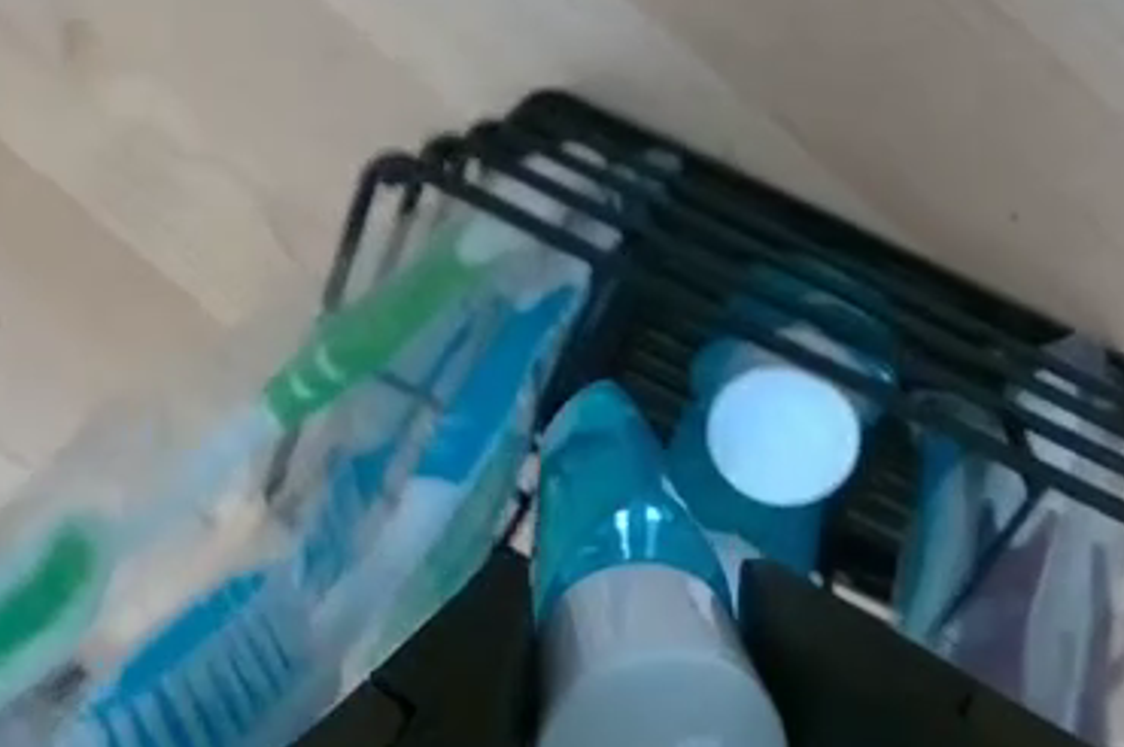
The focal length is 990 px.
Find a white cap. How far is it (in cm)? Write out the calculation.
Position in the image: (788, 432)
Opposite edges: (711, 401), (850, 470)
Apparent size = √((850 - 711)² + (470 - 401)²) = 155 px
True size ≈ 2.3 cm
Distance = focal length · true size / apparent size = 990 · 2.3 / 155 = 14.7 cm
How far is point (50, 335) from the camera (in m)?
0.302
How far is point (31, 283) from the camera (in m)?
0.297
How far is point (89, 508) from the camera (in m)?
0.114
